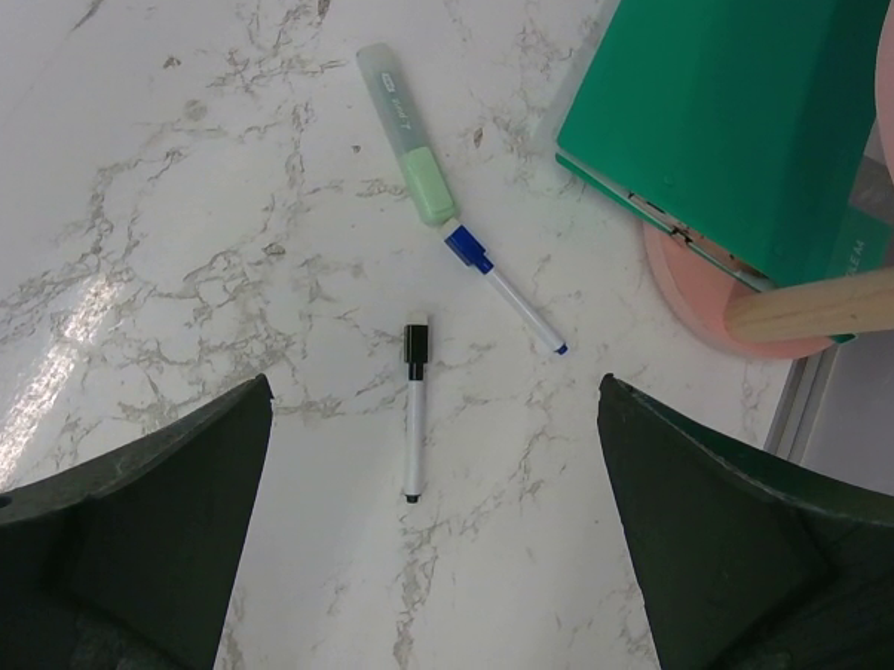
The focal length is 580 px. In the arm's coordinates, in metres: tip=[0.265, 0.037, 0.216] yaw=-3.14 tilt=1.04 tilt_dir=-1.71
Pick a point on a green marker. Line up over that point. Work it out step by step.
Green marker: pixel (377, 64)
Spot straight below the gripper: (357, 403)
Offset right in the image ≈ 0.007 m
Offset up in the image ≈ 0.211 m
Image right, in the arm's axes = (cos(yaw), sin(yaw)) = (cos(-3.14), sin(-3.14)) = (-1.000, -0.002)
Image up, in the arm's axes = (-sin(yaw), cos(yaw)) = (0.002, -1.000)
Move = offset right · image right + offset up · image up = 0.007 · (-1.000, -0.002) + 0.211 · (0.002, -1.000) = (-0.007, -0.211) m
Target = tip + move = (0.265, 0.037) + (-0.007, -0.211) = (0.258, -0.174) m
Distance to move = √((-0.007)² + (-0.211)²) = 0.211 m
Already lined up (within 0.02 m)? 0.211 ≥ 0.02, so no
